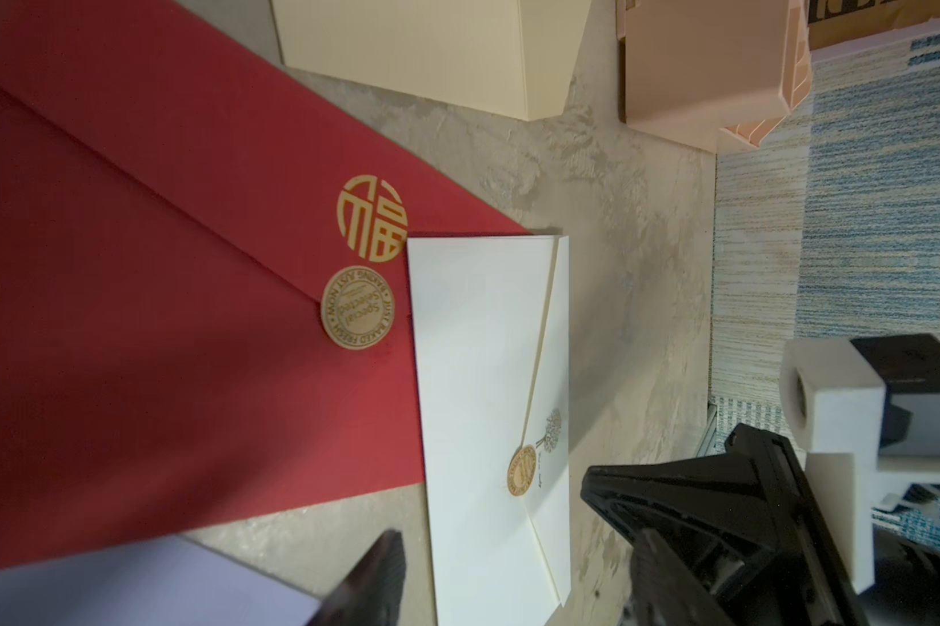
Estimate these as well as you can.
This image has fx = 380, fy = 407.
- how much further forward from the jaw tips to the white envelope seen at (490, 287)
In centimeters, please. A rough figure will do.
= 10
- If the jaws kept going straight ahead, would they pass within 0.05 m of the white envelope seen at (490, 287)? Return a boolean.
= true
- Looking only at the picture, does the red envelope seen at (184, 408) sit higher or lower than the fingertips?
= higher
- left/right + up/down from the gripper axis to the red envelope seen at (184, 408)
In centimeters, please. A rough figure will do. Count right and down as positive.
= -8, -3
